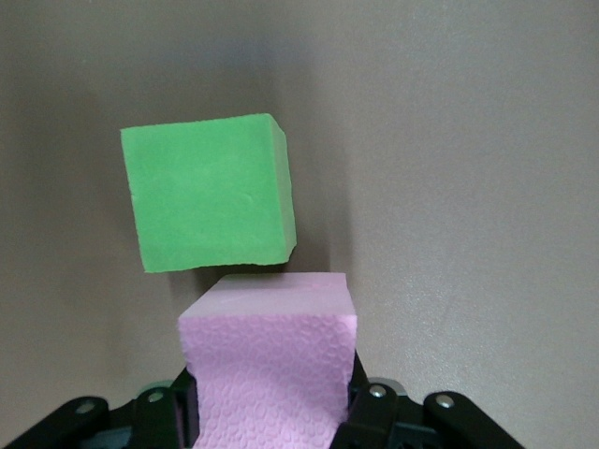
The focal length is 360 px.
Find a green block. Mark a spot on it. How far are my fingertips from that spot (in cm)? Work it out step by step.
Where the fingertips would meet: pixel (277, 357), depth ≈ 16.4 cm
Green block: pixel (211, 182), depth ≈ 14.2 cm
Forward = object depth - fingertip depth = 14.2 - 16.4 = -2.2 cm
Right of the fingertips ≈ -2.5 cm
Down from the fingertips ≈ -7.7 cm
Total distance = √(forward² + right² + down²) = √((-2.2)² + (-2.5)² + (-7.7)²) = 8.4 cm
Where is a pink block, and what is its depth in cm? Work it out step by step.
Pixel: (269, 339)
Edge pixels: (187, 361), (352, 361)
Apparent size = 352 - 187 = 165 px
Physical size ≈ 5.4 cm
Distance from the camera = focal length · physical size / apparent size = 360 · 5.4 / 165 = 11.8 cm
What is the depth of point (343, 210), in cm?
20.0
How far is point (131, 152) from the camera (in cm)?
14.4
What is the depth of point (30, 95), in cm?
21.1
